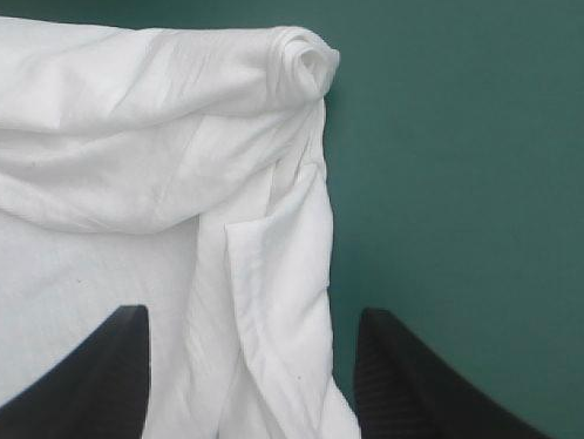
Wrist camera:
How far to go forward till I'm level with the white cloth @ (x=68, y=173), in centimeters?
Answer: 20.6 centimeters
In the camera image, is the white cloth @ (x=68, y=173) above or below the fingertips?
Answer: above
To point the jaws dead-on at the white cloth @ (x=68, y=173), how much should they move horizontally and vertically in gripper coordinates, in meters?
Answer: left 0.102 meters, down 0.030 meters
